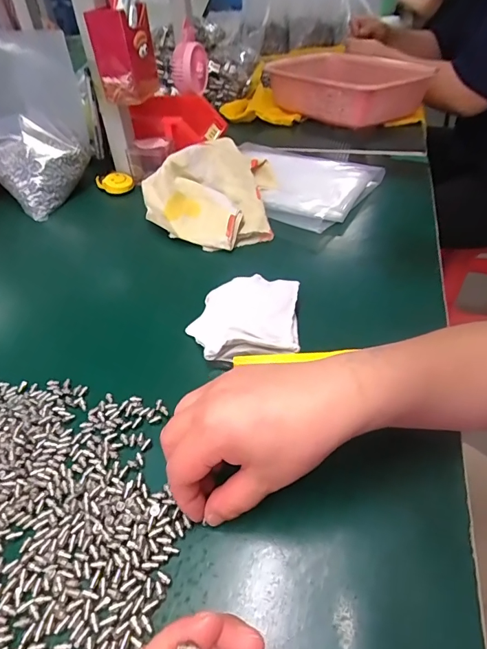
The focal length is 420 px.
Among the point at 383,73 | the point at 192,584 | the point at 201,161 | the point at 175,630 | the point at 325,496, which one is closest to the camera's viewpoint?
the point at 175,630

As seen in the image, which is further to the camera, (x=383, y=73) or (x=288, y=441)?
(x=383, y=73)

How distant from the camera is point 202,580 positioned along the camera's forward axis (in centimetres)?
24.8

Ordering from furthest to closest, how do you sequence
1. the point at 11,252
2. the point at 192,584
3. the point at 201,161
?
the point at 11,252 → the point at 201,161 → the point at 192,584

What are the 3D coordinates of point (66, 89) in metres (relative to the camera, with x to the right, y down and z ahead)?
(-0.226, -0.301, 0.535)

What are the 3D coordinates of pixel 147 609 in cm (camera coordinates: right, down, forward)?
(-5.4, 16.0, 23.6)

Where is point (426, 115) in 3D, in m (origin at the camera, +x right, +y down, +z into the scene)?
(0.366, -0.418, 0.840)

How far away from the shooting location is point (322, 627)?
22.9 cm

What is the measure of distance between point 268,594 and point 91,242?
1.693 feet

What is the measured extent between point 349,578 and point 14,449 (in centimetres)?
24.6

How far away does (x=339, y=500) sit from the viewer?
10.81 inches

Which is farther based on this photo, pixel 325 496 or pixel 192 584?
pixel 325 496

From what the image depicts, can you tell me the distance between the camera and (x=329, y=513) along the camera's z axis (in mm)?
268

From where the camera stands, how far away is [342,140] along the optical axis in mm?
741

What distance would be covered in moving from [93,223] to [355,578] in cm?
54.5

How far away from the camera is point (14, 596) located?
9.59 inches

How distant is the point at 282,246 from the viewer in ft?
1.696

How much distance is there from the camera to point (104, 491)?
28.2 centimetres

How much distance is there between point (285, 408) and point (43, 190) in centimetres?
50.9

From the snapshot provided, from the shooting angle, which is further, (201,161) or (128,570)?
(201,161)

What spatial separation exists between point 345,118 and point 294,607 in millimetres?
798

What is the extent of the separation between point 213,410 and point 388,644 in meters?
0.152

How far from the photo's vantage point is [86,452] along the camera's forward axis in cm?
31.1
